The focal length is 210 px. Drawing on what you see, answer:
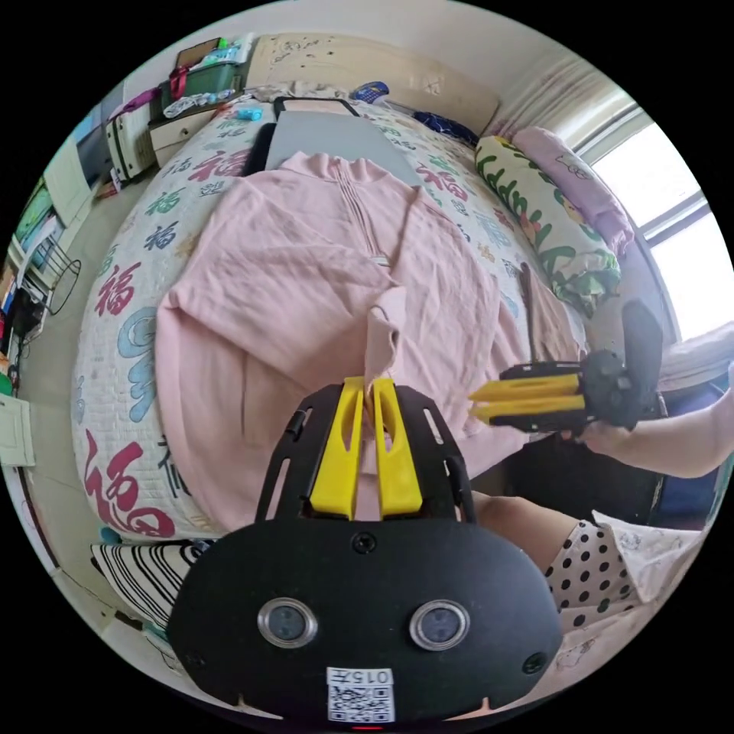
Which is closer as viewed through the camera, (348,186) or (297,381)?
(297,381)

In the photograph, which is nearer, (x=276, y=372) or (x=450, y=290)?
(x=276, y=372)

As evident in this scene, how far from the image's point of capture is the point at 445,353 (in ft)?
1.20

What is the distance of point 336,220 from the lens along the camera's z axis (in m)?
0.36

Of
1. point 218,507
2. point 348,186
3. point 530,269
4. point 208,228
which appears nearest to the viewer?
point 218,507

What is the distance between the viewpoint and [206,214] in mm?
293

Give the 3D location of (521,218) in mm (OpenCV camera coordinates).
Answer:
(747, -769, 725)

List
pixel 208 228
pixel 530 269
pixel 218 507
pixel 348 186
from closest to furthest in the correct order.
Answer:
pixel 218 507
pixel 208 228
pixel 348 186
pixel 530 269

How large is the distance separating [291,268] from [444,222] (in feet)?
1.39

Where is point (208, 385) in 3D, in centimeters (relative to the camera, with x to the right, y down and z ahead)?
(-21.9, 1.5, 24.4)

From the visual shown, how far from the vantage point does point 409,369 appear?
0.33 metres

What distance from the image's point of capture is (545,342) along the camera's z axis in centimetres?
53.9

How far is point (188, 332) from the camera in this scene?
9.72 inches

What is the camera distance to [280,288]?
293mm

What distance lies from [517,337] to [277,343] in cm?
54.3

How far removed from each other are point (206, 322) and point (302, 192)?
0.36 m

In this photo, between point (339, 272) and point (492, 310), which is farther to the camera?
point (492, 310)

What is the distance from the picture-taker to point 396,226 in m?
0.40

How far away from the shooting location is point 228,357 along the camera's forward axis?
258mm

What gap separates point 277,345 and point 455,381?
29.2 cm

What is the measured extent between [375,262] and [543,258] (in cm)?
92.1

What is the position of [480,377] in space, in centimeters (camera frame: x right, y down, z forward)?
(21.2, 0.5, 37.8)

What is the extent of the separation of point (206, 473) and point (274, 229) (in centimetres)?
41.7
